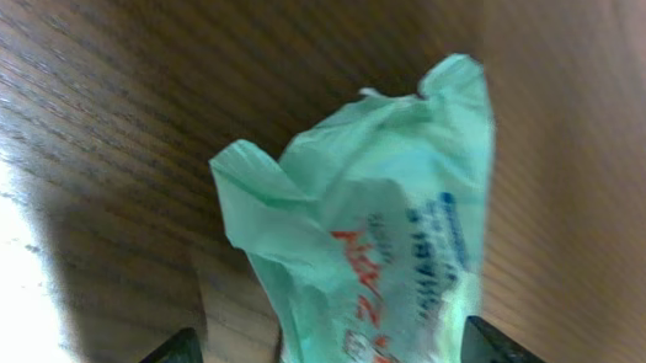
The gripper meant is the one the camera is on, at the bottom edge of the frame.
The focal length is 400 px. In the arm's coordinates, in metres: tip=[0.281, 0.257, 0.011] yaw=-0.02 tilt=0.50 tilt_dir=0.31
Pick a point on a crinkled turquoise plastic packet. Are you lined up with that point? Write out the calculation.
Crinkled turquoise plastic packet: at (354, 217)
Where the gripper would land: (321, 361)
Offset right in the image ≈ 0.005 m
Offset up in the image ≈ 0.036 m
Image right, in the arm's axes = (cos(yaw), sin(yaw)) = (cos(-0.02), sin(-0.02)) = (1.000, -0.020)
Image up, in the arm's axes = (-sin(yaw), cos(yaw)) = (0.020, 1.000)
Move = offset right * image right + offset up * image up = 0.005 * (1.000, -0.020) + 0.036 * (0.020, 1.000) = (0.006, 0.036) m
Goal = tip + move = (0.281, 0.257) + (0.006, 0.036) = (0.287, 0.293) m
Distance to move = sqrt(0.006^2 + 0.036^2) = 0.036 m
Lined up (within 0.02 m)? 0.036 >= 0.02, so no
